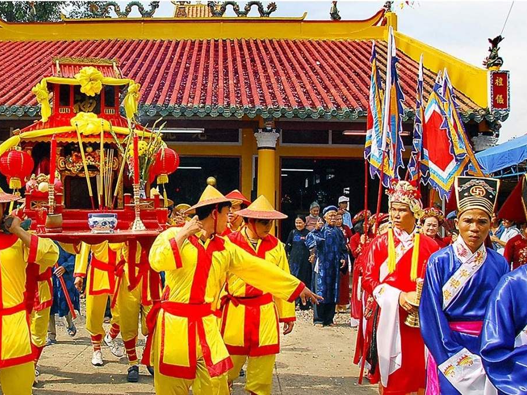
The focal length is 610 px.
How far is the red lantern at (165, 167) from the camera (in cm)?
652.0
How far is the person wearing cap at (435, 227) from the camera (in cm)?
569.9
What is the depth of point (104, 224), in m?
5.414
